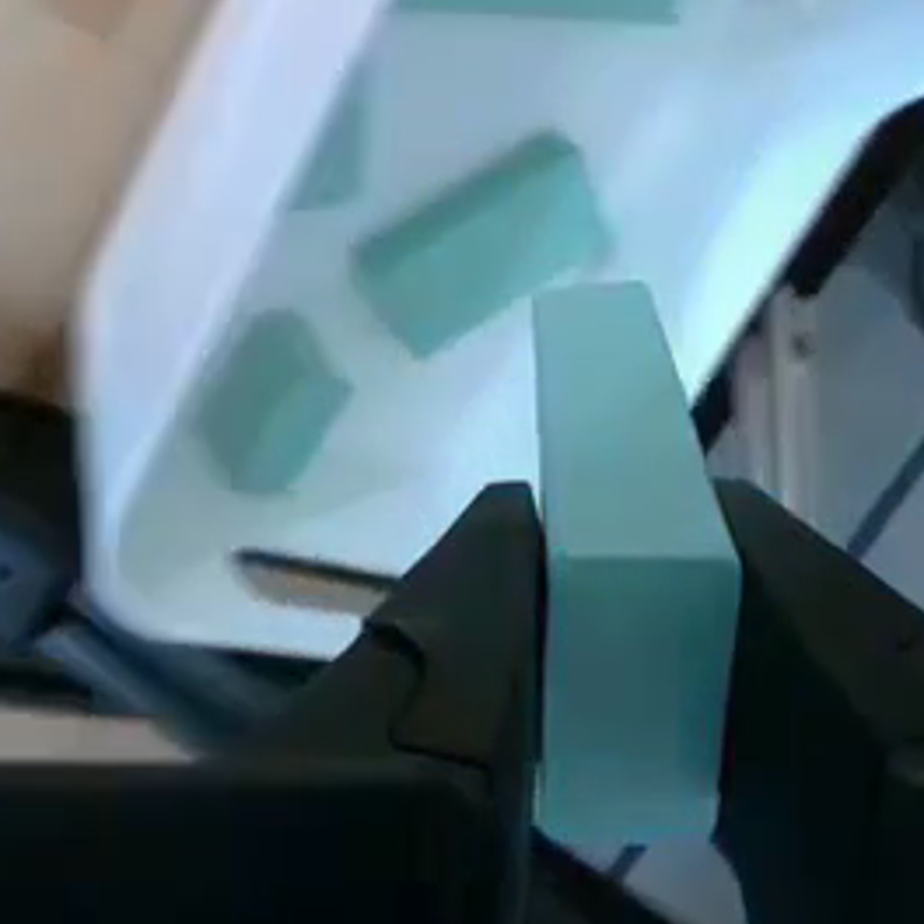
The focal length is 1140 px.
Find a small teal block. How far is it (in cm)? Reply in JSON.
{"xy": [638, 561], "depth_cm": 8.3}
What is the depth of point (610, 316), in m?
0.13
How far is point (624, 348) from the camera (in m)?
0.12
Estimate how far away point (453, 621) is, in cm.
7.5
